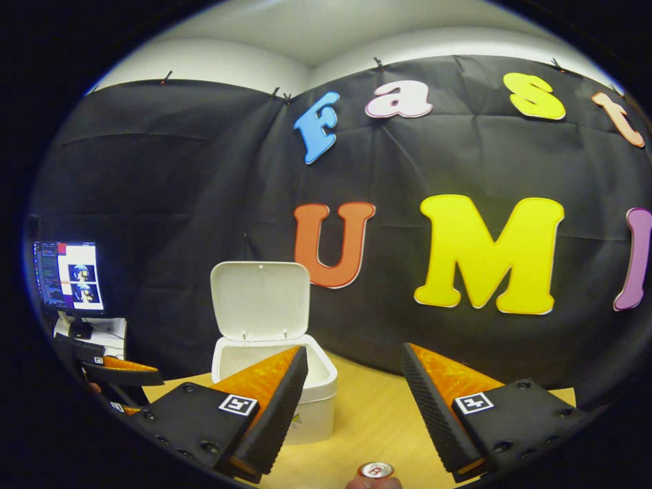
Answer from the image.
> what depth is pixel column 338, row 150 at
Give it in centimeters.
Roughly 70.9 centimeters.
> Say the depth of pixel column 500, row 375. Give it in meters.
0.356 meters, roughly.
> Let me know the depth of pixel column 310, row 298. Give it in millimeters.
Estimated at 766 millimeters.
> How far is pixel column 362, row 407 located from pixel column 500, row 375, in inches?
About 16.3 inches.
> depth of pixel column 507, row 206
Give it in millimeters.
That's 377 millimeters.
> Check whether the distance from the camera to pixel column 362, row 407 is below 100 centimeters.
yes
